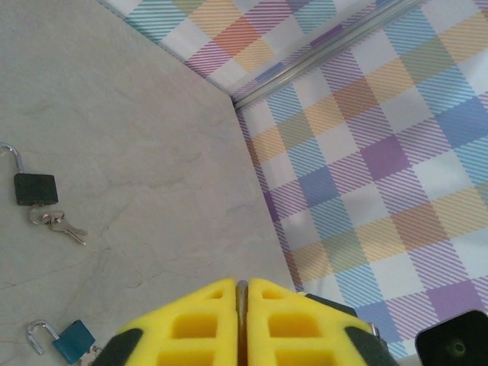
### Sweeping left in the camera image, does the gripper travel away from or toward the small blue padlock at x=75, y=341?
Toward

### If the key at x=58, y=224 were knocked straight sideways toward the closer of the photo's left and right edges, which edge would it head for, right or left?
Left

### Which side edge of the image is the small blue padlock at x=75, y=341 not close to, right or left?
Right

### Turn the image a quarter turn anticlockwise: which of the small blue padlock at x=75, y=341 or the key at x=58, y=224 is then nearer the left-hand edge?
The key

